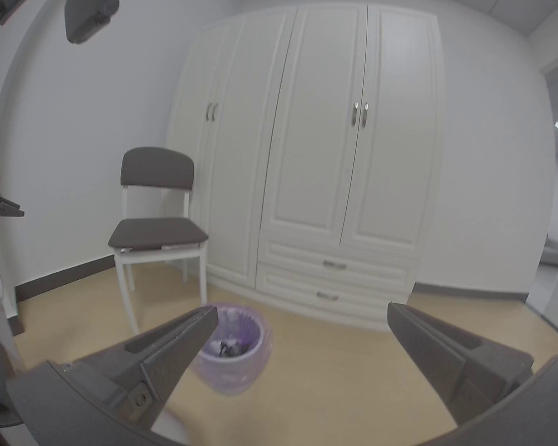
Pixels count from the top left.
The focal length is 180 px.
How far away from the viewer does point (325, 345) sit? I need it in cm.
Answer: 74.2
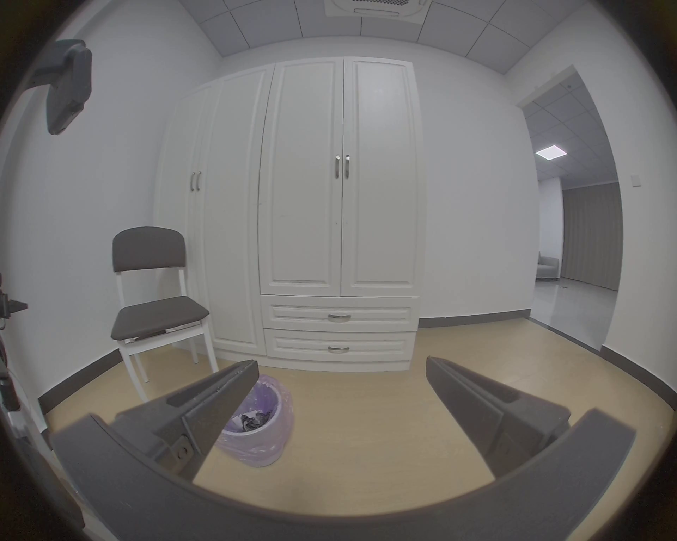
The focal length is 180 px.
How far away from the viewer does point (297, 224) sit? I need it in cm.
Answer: 81.5
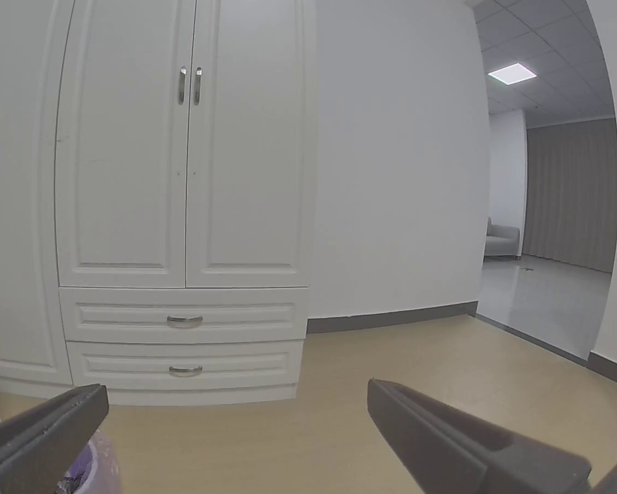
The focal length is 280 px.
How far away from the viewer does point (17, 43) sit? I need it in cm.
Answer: 44.6
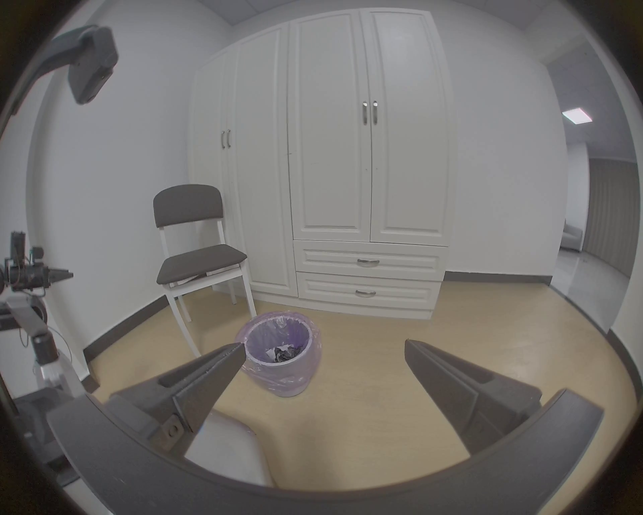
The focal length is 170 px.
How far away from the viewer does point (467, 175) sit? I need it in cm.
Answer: 98.8
